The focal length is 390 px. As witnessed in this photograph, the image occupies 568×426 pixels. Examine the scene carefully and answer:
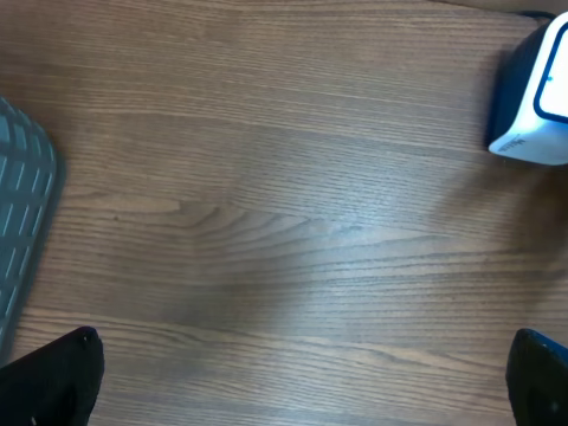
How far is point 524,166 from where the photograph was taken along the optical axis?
401 millimetres

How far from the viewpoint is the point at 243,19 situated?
0.413 m

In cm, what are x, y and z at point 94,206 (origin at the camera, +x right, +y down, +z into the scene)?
(-19.5, -0.7, 40.1)

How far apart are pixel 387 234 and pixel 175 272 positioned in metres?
0.222

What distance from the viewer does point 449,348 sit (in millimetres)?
390

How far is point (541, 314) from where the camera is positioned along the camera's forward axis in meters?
0.391

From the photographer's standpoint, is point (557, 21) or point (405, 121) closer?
point (557, 21)

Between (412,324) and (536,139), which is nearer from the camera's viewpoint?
(536,139)

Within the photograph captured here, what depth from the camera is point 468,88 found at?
0.407m

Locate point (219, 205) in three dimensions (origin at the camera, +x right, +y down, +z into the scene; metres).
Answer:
(-0.066, -0.008, 0.400)

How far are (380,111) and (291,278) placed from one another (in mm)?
200

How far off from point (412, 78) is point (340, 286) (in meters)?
0.236

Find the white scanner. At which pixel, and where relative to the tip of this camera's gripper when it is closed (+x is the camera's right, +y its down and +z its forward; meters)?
(566, 85), offset (0.249, -0.148, 0.235)

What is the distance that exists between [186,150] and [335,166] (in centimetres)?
15.6

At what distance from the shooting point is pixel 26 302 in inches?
15.53

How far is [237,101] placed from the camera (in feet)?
1.336

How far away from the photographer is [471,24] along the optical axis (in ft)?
1.349
